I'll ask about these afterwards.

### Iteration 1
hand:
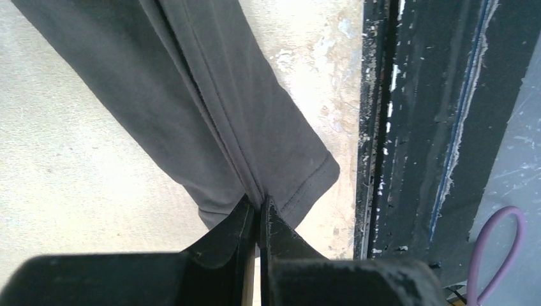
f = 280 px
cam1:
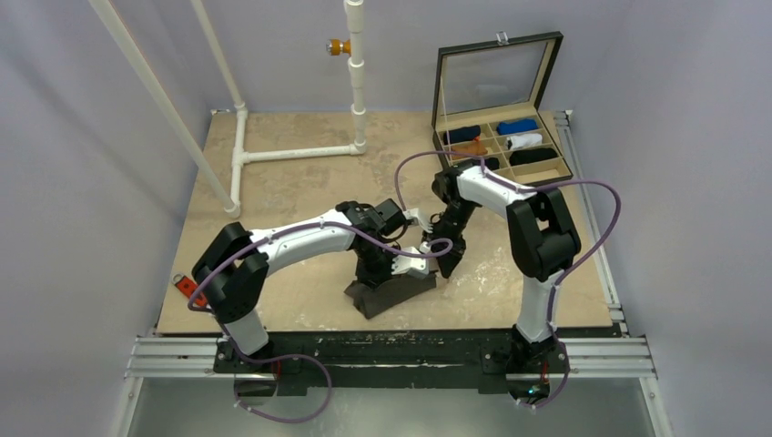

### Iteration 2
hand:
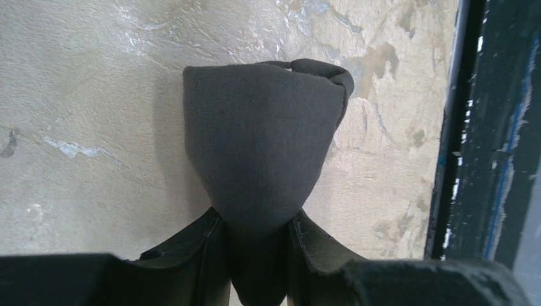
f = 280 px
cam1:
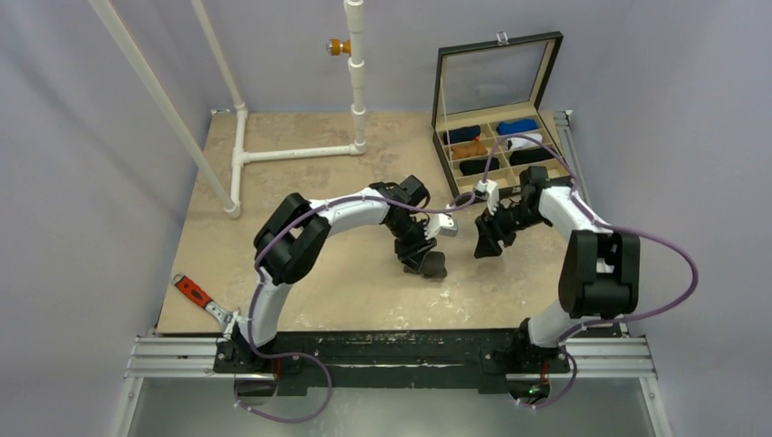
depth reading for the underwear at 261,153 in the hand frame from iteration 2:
9.7 cm
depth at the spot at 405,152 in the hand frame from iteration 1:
22.0 cm
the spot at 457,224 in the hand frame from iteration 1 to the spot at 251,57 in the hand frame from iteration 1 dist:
25.8 cm
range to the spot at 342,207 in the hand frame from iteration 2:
18.7 cm
